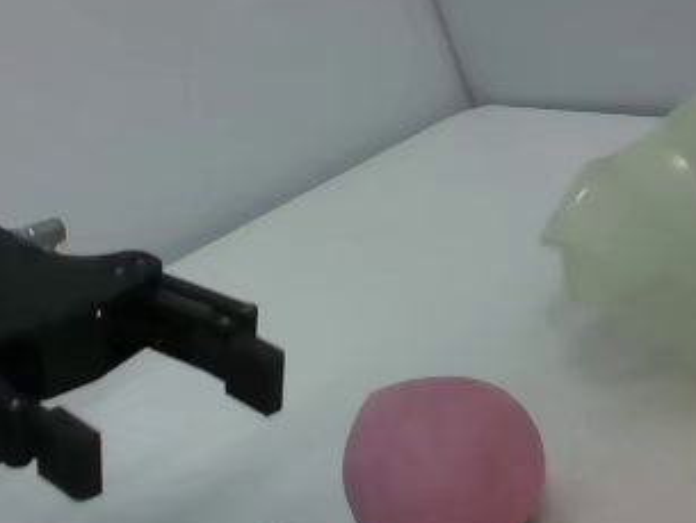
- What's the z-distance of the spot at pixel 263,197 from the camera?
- About 93.4 cm from the camera.
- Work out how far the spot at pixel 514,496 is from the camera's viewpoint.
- Roughly 44.4 cm from the viewpoint.
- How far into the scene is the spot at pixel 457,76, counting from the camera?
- It's about 97.8 cm away.
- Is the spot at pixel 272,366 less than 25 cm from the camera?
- nope
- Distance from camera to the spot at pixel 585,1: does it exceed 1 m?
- nope
